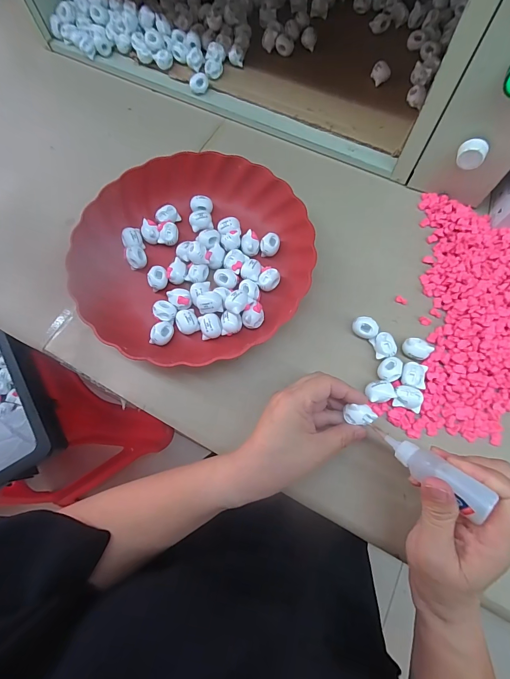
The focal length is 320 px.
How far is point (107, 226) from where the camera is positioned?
0.368 meters

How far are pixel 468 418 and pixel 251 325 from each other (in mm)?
226

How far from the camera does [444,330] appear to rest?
33.8 cm

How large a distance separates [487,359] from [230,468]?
0.865 ft

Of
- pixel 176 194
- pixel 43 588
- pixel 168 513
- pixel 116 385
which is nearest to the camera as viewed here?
pixel 43 588

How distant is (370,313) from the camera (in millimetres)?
351

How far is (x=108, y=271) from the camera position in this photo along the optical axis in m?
0.355

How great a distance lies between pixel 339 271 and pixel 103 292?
10.27 inches

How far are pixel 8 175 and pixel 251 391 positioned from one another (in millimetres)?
484

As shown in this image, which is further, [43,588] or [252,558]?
[252,558]

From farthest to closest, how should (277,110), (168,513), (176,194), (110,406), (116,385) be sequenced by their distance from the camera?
(110,406) > (277,110) > (176,194) > (116,385) > (168,513)

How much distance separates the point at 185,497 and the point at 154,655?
91mm

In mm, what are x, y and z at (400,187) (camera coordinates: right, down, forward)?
(182, -190, 405)

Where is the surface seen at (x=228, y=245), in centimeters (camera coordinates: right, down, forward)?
(-2.9, -10.5, 36.3)

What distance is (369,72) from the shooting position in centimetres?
45.0

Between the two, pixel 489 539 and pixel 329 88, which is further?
pixel 329 88

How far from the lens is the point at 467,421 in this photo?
30.5 cm

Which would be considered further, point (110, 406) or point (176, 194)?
point (110, 406)

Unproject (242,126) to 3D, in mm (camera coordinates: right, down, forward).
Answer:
(-17, -292, 444)

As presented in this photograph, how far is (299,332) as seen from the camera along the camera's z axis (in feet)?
1.133

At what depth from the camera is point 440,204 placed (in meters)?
0.383

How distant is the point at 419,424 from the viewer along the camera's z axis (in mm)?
307

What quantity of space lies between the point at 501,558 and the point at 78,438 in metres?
0.683
